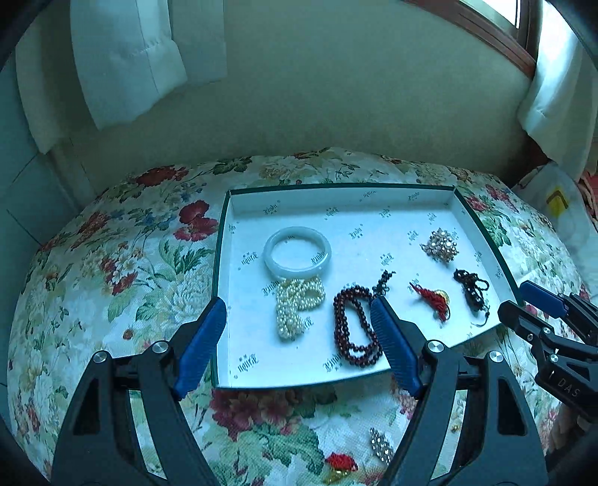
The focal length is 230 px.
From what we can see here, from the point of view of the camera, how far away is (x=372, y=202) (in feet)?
0.966

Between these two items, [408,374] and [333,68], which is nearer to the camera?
[408,374]

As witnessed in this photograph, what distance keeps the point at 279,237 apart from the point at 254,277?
0.176 ft

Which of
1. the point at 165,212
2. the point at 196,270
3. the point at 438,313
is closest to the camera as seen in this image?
the point at 438,313

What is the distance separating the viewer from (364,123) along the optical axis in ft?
1.414

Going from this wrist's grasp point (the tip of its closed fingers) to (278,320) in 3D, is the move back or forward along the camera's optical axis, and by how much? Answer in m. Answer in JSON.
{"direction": "forward", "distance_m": 0.057}

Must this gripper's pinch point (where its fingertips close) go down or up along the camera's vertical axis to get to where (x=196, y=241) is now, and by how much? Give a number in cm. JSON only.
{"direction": "up", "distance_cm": 3.5}

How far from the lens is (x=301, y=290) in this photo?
0.206 meters

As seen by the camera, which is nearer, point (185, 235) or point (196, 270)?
point (196, 270)

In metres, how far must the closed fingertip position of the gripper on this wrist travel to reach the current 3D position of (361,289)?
0.096

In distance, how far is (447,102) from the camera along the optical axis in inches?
15.00

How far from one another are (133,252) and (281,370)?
0.229 meters

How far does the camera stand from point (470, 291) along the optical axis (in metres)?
0.206

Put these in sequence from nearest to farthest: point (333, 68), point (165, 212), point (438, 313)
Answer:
1. point (438, 313)
2. point (165, 212)
3. point (333, 68)

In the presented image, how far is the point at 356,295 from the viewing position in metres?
0.210

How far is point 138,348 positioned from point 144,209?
236mm

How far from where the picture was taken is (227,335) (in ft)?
0.604

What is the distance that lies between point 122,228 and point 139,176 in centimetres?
15.2

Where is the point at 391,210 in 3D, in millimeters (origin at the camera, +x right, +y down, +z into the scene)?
(126, -42, 295)

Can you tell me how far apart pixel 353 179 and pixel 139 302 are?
0.333m

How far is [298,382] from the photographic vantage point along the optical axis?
163 mm

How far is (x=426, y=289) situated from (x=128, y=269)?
1.124 ft

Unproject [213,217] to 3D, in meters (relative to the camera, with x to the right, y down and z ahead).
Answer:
(-0.117, -0.033, 0.302)

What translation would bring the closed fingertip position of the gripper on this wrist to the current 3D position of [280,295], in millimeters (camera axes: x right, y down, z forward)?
(-16, 14, 74)

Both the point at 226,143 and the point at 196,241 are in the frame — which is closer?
the point at 196,241

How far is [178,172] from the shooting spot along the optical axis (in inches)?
14.92

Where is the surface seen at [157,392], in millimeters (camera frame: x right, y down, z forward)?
(-43, 46, 48)
